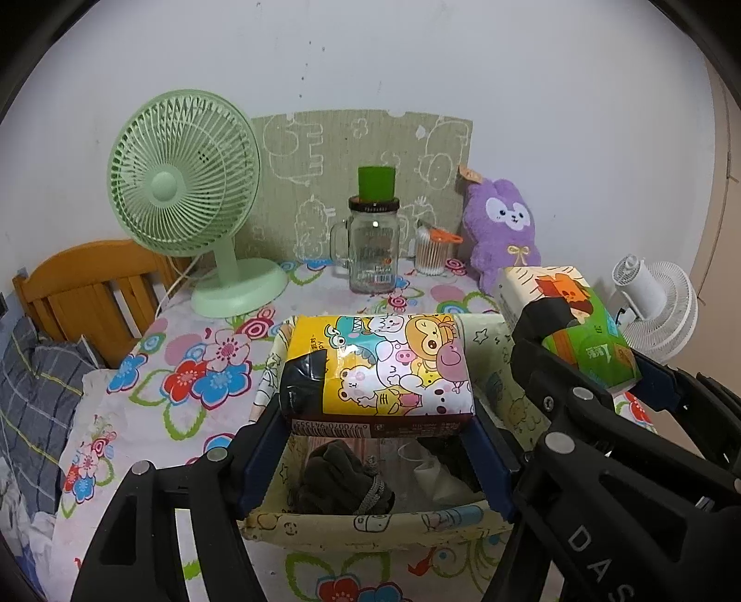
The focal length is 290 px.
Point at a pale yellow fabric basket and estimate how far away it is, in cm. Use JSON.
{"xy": [485, 333], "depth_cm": 22.3}
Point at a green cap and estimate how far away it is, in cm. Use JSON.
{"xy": [376, 180], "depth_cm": 34.1}
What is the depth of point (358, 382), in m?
0.104
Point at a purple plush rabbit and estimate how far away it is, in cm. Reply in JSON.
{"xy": [498, 218], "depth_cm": 41.1}
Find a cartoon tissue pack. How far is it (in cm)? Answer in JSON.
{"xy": [359, 377], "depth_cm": 10.5}
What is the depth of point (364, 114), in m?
0.382
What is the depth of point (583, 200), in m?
0.476
